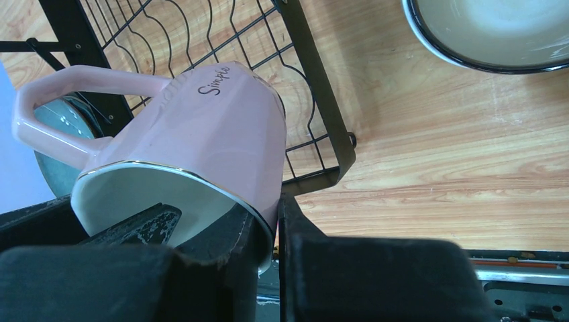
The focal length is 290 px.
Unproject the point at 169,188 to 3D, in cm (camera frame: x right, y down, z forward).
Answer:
(-5.7, 1.5, 14.5)

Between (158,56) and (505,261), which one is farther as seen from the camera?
(158,56)

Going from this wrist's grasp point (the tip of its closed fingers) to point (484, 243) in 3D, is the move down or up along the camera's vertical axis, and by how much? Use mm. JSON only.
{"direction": "down", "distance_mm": 60}

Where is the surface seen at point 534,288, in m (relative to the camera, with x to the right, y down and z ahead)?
(0.223, 0.114, 0.252)

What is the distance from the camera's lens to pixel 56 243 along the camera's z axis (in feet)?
0.439

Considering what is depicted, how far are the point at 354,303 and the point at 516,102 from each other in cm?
26.5

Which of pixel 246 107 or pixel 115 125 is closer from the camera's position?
pixel 246 107

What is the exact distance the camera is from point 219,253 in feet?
0.223

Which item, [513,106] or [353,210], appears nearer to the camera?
[513,106]

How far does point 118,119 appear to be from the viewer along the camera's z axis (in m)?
0.380

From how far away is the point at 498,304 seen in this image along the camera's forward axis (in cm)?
26.8

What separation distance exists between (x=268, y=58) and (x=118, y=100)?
234mm

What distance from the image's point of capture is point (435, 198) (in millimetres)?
271

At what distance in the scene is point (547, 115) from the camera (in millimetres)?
214

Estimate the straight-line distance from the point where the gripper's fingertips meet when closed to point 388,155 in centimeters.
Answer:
17.0

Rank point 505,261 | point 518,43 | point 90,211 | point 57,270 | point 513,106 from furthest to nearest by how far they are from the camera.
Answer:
point 505,261, point 513,106, point 518,43, point 90,211, point 57,270

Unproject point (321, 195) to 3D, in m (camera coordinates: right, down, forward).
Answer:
(0.046, 0.041, 0.327)

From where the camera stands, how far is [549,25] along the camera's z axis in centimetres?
16.0

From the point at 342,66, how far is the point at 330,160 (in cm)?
9.7

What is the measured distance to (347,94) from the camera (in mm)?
278

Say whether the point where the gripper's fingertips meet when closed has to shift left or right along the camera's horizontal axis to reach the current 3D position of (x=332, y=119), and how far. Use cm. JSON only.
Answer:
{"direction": "right", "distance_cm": 4.9}

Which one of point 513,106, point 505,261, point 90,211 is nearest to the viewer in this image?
point 90,211

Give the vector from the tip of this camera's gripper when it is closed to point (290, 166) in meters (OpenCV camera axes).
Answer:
(0.017, -0.010, 0.180)

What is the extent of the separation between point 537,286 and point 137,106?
48.4 centimetres

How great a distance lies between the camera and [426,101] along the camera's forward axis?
0.249 metres

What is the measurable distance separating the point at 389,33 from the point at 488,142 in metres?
0.123

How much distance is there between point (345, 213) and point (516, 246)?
0.154m
